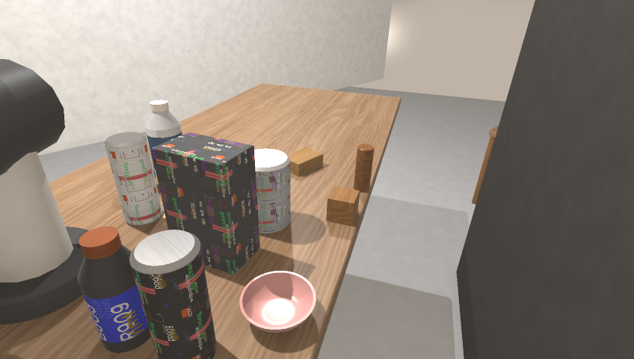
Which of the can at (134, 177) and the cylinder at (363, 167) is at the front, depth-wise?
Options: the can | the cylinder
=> the can
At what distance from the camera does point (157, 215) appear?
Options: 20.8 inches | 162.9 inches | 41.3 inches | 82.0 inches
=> 20.8 inches
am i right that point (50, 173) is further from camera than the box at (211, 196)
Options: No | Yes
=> Yes
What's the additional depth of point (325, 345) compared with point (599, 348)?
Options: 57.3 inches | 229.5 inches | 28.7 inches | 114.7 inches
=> 28.7 inches
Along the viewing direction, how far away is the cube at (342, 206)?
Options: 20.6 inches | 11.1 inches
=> 20.6 inches
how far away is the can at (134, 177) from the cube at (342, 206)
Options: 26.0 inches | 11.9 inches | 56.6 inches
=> 11.9 inches
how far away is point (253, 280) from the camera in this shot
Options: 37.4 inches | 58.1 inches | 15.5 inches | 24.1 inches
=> 15.5 inches
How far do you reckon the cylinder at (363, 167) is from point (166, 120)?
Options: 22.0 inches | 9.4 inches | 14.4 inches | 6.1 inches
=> 14.4 inches
